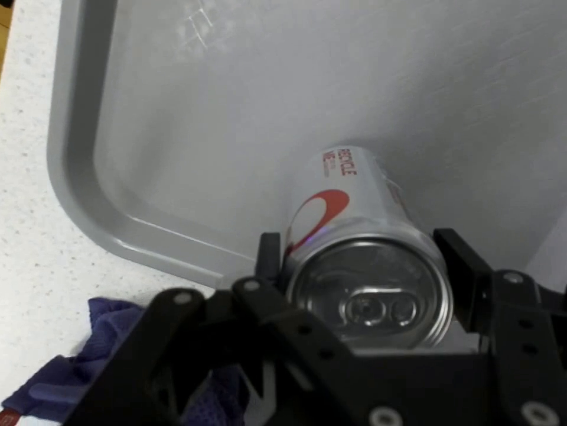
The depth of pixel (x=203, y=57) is 227 mm.
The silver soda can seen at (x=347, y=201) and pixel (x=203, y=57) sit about 123 mm from each other.
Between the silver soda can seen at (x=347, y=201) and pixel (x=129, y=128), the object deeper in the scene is pixel (x=129, y=128).
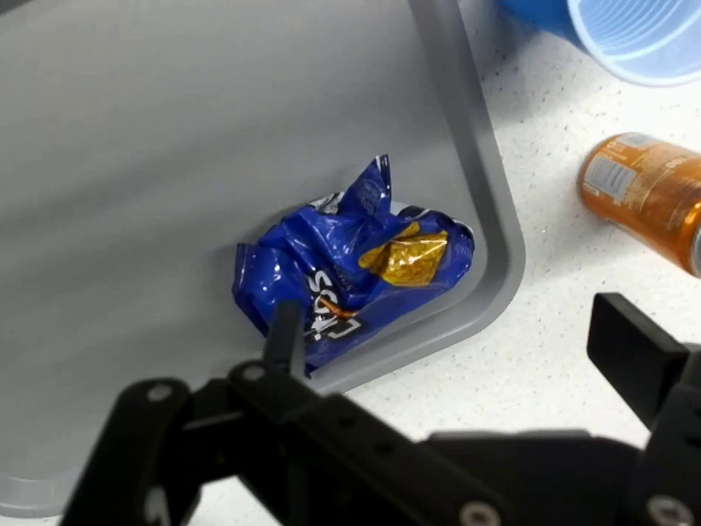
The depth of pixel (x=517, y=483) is 83 mm.
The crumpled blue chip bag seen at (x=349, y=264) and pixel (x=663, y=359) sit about 176 mm from each other.
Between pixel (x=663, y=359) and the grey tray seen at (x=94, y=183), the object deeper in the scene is the grey tray seen at (x=94, y=183).
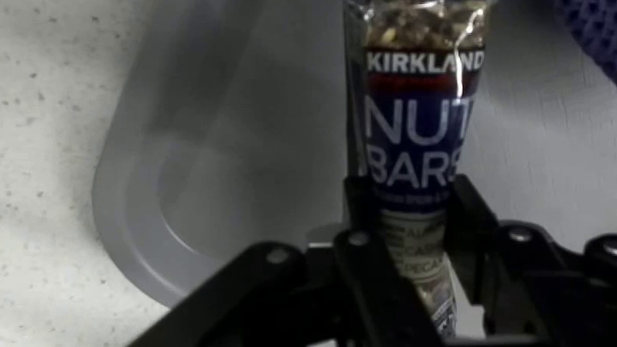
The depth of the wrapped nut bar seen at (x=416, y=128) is 140 mm.
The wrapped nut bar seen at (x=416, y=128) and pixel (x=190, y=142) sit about 102 mm from each other.
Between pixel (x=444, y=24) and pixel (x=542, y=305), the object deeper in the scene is pixel (x=444, y=24).
